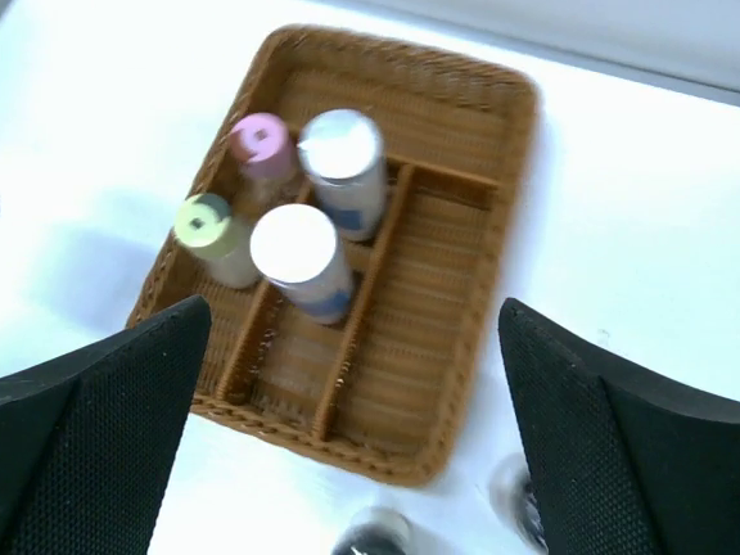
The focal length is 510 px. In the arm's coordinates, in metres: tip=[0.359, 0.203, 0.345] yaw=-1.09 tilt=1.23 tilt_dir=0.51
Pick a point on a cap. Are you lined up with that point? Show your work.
Cap: pixel (260, 136)
Spot straight below the gripper: (398, 392)
Error right in the picture ≈ -0.110 m
Error up in the picture ≈ 0.198 m
Picture right, in the arm's axes = (cos(yaw), sin(yaw)) = (cos(-1.09), sin(-1.09)) = (0.462, -0.887)
Picture up, in the arm's axes = (-sin(yaw), cos(yaw)) = (0.887, 0.462)
Move = error right · picture right + error up · picture up = -0.110 · (0.462, -0.887) + 0.198 · (0.887, 0.462) = (0.125, 0.189) m
Target = tip + move = (0.359, 0.203) + (0.125, 0.189) = (0.484, 0.392) m
Length of the move = √(0.125² + 0.189²) = 0.227 m
Lined up (within 0.02 m)? 0.227 ≥ 0.02, so no
